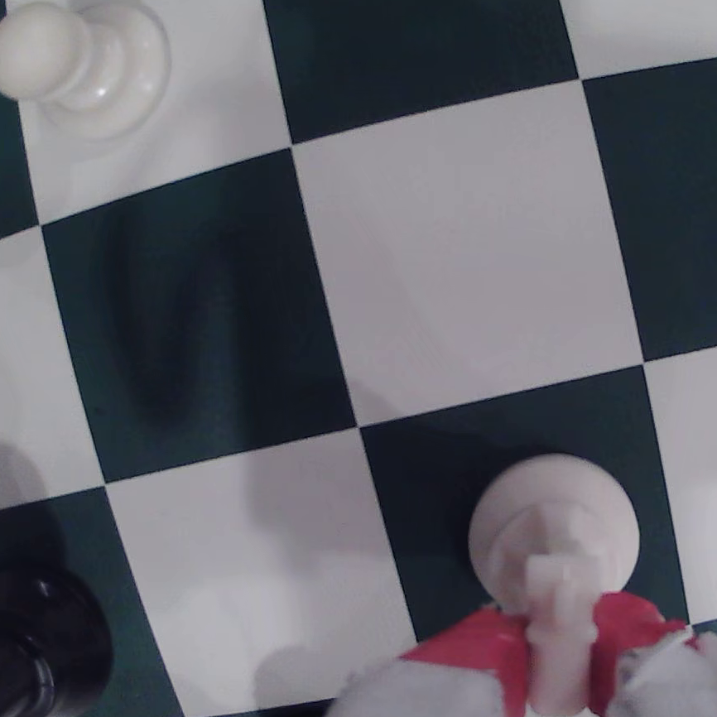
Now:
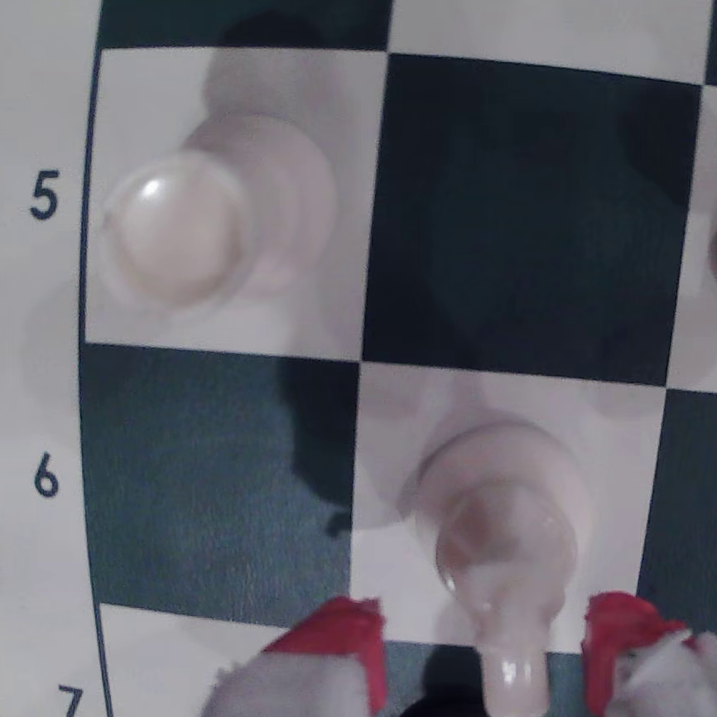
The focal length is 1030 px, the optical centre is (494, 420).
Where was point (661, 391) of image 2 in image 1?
[31, 232]
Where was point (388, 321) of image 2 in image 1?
out of view
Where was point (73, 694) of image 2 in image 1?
out of view
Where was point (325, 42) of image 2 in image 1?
out of view
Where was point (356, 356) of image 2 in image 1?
out of view
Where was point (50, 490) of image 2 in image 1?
out of view
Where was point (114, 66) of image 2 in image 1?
out of view
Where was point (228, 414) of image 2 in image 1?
out of view
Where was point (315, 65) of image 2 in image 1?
out of view
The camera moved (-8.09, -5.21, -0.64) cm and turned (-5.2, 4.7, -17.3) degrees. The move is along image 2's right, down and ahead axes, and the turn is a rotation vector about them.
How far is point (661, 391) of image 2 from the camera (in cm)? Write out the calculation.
Same point in image 1: (31, 232)
Lens distortion: too large to triangulate
Depth by eye ≈ 12.2 cm
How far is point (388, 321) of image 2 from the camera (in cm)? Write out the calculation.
Same point in image 1: out of view, so can't triangulate
Depth by eye ≈ 11.9 cm
